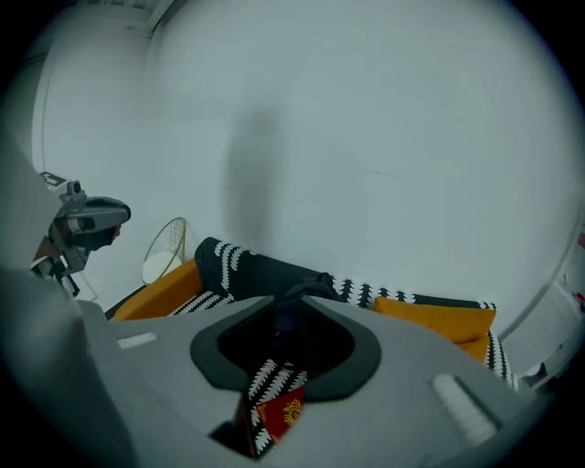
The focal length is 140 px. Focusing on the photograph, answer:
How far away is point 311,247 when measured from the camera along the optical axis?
533 mm

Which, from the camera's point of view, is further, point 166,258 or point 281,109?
point 166,258

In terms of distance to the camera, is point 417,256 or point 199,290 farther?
point 199,290

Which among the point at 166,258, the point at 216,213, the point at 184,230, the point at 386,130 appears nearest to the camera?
the point at 386,130

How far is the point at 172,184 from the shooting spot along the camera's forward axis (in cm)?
78.4

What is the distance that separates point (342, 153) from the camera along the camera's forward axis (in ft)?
1.180

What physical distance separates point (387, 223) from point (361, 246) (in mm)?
114

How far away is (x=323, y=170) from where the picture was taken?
40.6cm

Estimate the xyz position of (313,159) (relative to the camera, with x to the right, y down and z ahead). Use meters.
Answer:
(0.071, -0.228, 0.406)

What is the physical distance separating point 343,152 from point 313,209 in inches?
8.15

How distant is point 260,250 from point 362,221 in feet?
1.522

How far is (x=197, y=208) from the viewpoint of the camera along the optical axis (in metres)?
0.744

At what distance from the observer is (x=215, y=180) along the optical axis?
2.016 feet

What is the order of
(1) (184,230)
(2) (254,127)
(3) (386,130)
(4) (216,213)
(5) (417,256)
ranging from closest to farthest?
(3) (386,130) < (5) (417,256) < (2) (254,127) < (4) (216,213) < (1) (184,230)

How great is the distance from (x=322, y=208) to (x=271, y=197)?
19.9cm

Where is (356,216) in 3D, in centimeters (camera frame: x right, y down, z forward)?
(20.6, -4.8, 41.1)

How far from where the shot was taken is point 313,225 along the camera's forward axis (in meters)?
0.492

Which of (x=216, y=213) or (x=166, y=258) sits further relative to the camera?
(x=166, y=258)

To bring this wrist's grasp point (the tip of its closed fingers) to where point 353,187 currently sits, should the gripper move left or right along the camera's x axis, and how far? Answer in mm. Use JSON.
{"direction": "right", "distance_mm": 194}

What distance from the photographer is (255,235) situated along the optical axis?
2.071 feet

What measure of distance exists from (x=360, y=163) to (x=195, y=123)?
2.751 feet

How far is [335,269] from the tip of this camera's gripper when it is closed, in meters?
0.466

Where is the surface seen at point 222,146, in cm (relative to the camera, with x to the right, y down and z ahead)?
(-30.6, -38.2, 53.1)

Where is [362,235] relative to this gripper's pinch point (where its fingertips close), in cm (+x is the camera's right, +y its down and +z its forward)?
(24.2, -4.0, 31.8)

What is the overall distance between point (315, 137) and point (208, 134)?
536mm

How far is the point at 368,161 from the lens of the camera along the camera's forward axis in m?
0.335

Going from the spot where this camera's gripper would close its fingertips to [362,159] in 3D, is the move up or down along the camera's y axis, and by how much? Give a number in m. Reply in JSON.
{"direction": "up", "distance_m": 0.257}
